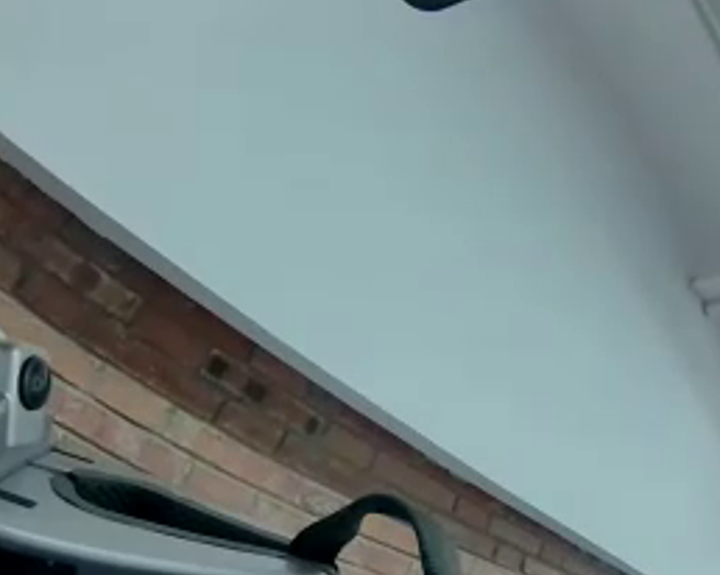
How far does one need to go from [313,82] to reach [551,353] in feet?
2.47

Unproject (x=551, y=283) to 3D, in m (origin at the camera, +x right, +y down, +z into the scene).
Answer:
(0.463, -0.024, 0.981)

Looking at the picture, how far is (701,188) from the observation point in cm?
158.5

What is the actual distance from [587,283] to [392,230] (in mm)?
646

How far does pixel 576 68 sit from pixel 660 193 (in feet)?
2.21

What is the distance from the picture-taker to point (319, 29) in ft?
2.69

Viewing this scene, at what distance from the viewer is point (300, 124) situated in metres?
0.74

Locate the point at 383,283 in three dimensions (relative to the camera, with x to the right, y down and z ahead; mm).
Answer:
(39, -8, 730)

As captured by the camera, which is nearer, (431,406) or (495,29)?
(431,406)

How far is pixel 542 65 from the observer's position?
4.147 feet

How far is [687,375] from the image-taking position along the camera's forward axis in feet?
4.45

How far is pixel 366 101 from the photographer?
82.8 centimetres

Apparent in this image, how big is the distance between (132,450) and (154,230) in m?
0.31

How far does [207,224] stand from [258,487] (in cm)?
41.0

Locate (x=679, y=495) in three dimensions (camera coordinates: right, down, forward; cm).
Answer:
(116.8, 72.7, 114.3)

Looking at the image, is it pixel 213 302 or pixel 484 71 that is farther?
pixel 484 71

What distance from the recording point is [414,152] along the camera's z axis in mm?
855

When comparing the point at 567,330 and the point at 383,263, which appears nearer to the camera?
the point at 383,263

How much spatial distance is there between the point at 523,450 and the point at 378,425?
12.38 inches

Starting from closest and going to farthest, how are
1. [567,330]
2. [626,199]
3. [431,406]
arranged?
[431,406]
[567,330]
[626,199]

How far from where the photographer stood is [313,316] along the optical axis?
25.46 inches

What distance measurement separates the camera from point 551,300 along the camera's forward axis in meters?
0.96

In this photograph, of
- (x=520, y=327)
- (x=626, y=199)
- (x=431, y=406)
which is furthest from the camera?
(x=626, y=199)
